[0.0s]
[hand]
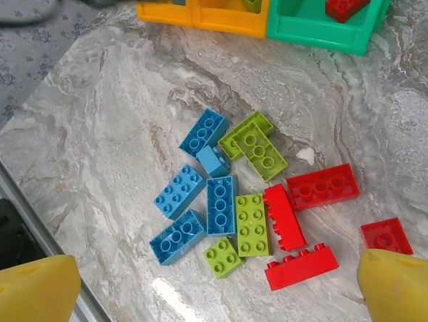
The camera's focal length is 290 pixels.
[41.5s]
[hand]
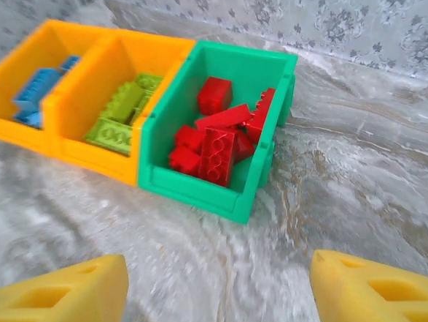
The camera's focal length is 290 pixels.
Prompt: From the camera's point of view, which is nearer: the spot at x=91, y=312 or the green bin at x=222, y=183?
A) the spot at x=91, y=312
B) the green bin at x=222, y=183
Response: A

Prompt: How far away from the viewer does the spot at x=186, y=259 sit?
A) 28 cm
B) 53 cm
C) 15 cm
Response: A

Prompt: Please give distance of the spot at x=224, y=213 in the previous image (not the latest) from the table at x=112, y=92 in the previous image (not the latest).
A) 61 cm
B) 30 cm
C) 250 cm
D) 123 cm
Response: B

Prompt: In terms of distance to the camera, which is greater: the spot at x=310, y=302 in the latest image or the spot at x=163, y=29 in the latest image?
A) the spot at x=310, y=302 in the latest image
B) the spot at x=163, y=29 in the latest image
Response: B

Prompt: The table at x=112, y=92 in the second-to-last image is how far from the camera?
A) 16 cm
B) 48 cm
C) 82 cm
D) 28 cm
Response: B

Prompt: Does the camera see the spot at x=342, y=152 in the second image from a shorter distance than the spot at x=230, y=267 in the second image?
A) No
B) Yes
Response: A

